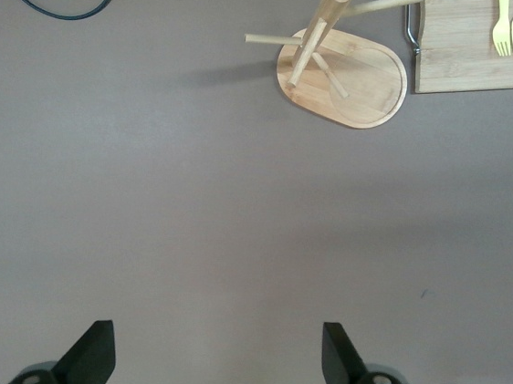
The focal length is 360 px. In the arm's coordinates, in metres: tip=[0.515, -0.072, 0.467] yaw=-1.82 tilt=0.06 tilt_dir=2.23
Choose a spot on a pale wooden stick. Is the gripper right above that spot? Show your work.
Pale wooden stick: pixel (319, 59)
Going straight down, the gripper lands at: (244, 208)
Offset right in the image ~ 0.109 m
Offset up in the image ~ 0.217 m
Image right, in the arm's axes = (cos(yaw), sin(yaw)) = (cos(-1.82), sin(-1.82)) = (-0.247, -0.969)
Image up, in the arm's axes = (-sin(yaw), cos(yaw)) = (0.969, -0.247)
Move = offset right * image right + offset up * image up = 0.109 * (-0.247, -0.969) + 0.217 * (0.969, -0.247) = (0.183, -0.159) m
Goal = tip + move = (0.515, -0.072) + (0.183, -0.159) = (0.698, -0.231) m
Length of the move = sqrt(0.183**2 + (-0.159)**2) = 0.242 m
Lined up (within 0.02 m)? 0.242 >= 0.02, so no
